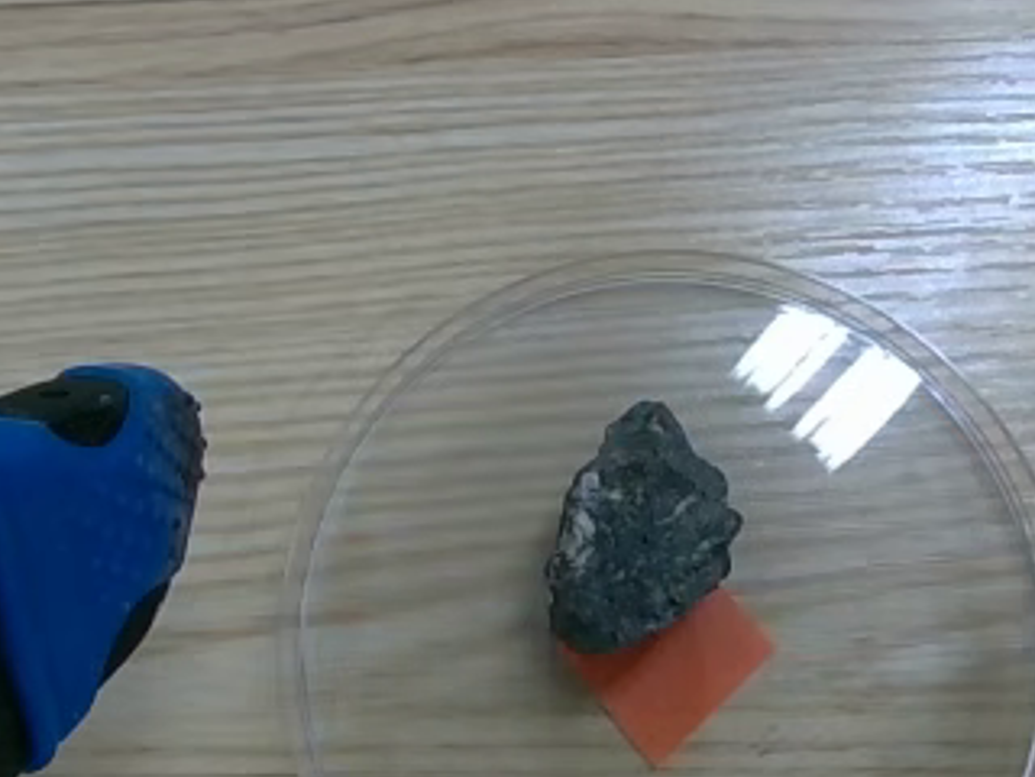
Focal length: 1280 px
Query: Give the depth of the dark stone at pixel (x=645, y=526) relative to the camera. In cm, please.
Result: approx. 14.8 centimeters
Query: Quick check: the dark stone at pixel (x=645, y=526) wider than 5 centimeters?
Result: no
